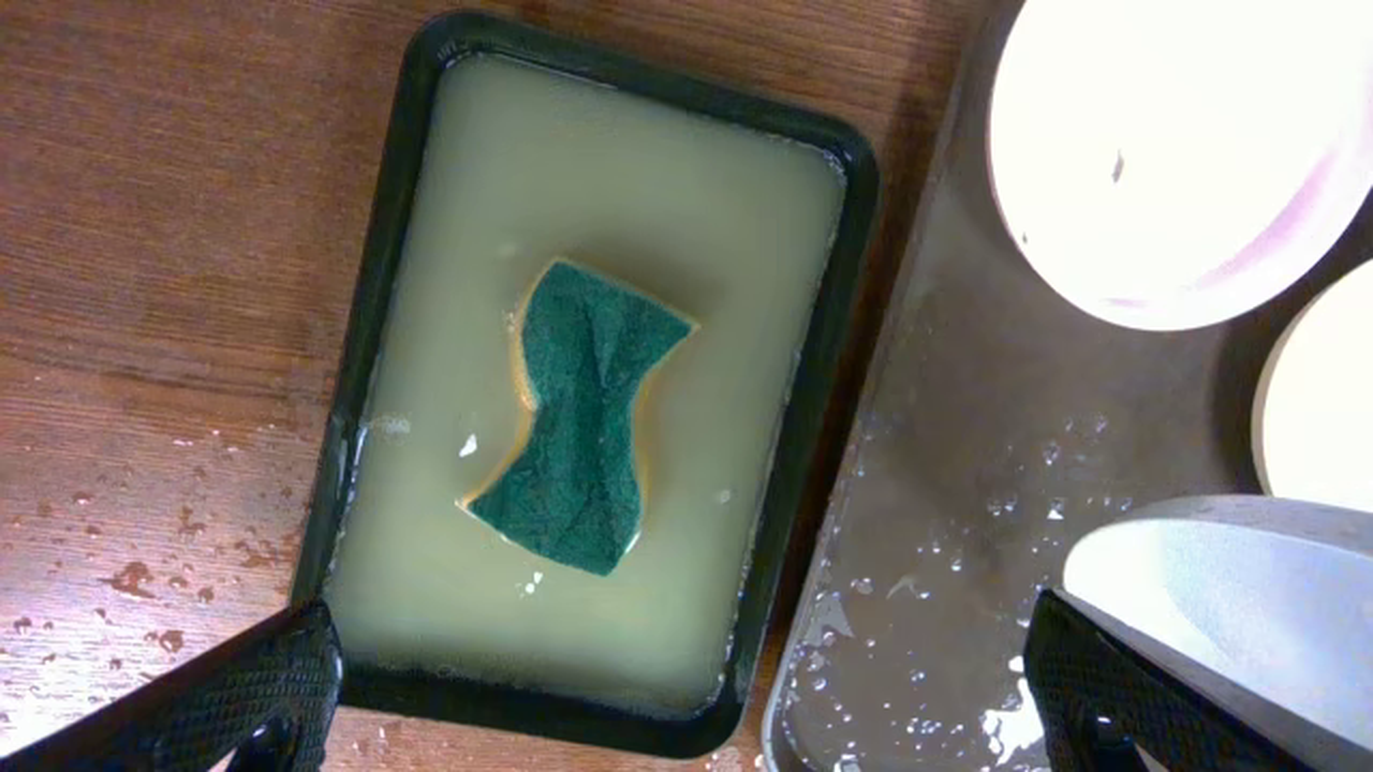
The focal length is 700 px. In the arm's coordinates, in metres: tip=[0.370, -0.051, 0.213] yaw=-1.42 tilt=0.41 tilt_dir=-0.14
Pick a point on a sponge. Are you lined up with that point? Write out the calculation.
Sponge: pixel (597, 333)
Going straight down, the gripper lands at: (630, 438)
Error right in the picture ≈ -0.014 m
Error up in the picture ≈ 0.044 m
Picture right, in the arm's axes = (cos(yaw), sin(yaw)) = (cos(-1.42), sin(-1.42)) = (0.150, -0.989)
Picture up, in the arm's axes = (-sin(yaw), cos(yaw)) = (0.989, 0.150)
Move = error right × picture right + error up × picture up = -0.014 × (0.150, -0.989) + 0.044 × (0.989, 0.150) = (0.041, 0.020) m
Target = tip + move = (0.370, -0.051) + (0.041, 0.020) = (0.411, -0.031) m
Length of the move = √(0.041² + 0.020²) = 0.046 m
Lined up (within 0.02 m)? 0.046 ≥ 0.02, so no
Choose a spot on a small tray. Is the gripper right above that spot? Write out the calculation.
Small tray: pixel (460, 35)
Going straight down, the gripper lands at: (630, 438)
Error right in the picture ≈ -0.068 m
Error up in the picture ≈ 0.160 m
Picture right, in the arm's axes = (cos(yaw), sin(yaw)) = (cos(-1.42), sin(-1.42)) = (0.150, -0.989)
Picture up, in the arm's axes = (-sin(yaw), cos(yaw)) = (0.989, 0.150)
Move = error right × picture right + error up × picture up = -0.068 × (0.150, -0.989) + 0.160 × (0.989, 0.150) = (0.148, 0.091) m
Target = tip + move = (0.370, -0.051) + (0.148, 0.091) = (0.518, 0.040) m
Length of the move = √(0.148² + 0.091²) = 0.174 m
Lined up (within 0.02 m)? 0.174 ≥ 0.02, so no
